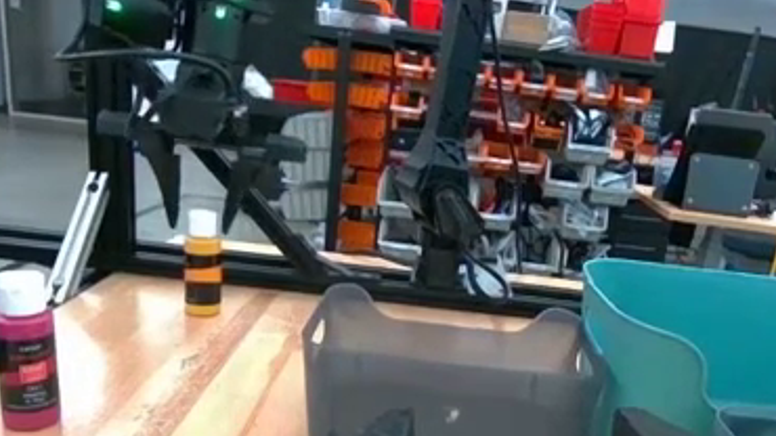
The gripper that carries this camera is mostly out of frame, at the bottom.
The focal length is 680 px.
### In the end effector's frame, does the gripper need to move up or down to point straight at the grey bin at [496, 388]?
down

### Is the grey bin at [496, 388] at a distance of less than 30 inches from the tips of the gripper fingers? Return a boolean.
true

